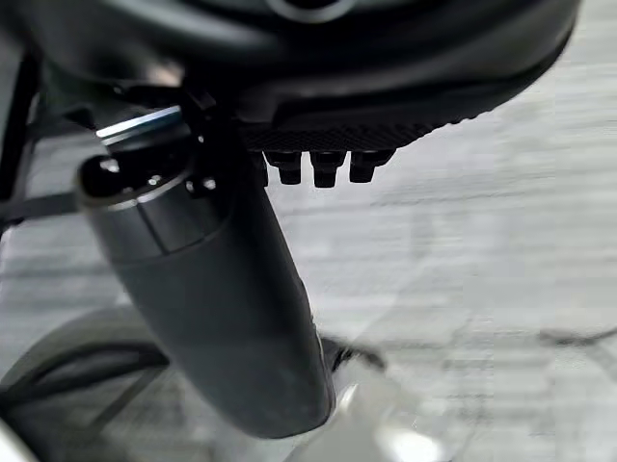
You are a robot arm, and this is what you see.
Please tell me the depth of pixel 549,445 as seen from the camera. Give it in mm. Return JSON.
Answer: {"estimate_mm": 490}
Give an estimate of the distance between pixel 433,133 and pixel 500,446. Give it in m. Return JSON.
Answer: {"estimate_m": 0.603}
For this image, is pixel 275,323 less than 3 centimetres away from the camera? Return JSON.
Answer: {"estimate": false}
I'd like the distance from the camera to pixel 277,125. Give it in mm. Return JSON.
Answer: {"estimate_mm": 61}
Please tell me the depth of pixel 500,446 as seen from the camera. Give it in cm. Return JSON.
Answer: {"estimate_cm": 50.1}
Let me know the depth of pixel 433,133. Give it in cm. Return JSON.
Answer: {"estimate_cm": 62.7}
